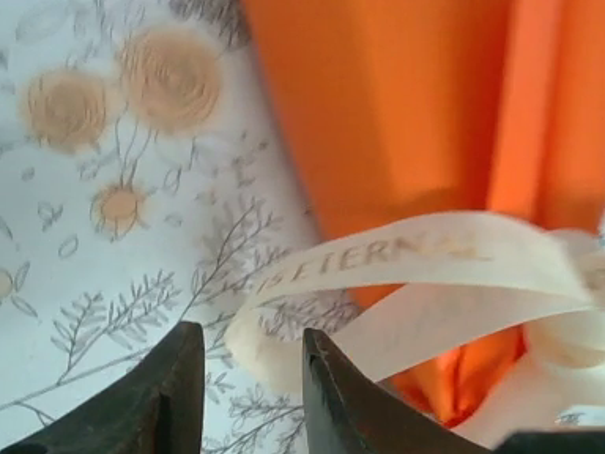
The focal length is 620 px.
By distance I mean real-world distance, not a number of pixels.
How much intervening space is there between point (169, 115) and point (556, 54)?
5.36 inches

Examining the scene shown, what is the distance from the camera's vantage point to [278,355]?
24.1 cm

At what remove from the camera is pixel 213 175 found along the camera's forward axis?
238mm

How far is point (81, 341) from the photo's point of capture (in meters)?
0.202

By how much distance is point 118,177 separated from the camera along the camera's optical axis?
0.713 ft

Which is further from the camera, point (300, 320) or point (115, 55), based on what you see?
point (300, 320)

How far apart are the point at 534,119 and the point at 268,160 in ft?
0.336

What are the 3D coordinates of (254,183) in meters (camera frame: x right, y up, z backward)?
(-0.020, 0.017, -0.247)

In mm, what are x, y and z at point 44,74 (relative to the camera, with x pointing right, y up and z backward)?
(-89, 53, -208)

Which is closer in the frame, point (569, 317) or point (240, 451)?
point (569, 317)

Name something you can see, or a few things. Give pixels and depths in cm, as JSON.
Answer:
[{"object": "cream ribbon", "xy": [441, 251], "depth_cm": 18.3}, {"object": "orange paper", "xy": [410, 38], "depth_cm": 19.3}]

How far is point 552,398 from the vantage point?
0.197 metres

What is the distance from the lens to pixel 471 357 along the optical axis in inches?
8.37

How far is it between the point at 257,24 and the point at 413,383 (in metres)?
0.138

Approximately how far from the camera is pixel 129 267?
0.705 feet

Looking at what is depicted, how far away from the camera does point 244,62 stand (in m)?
0.252

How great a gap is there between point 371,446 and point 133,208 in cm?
16.3
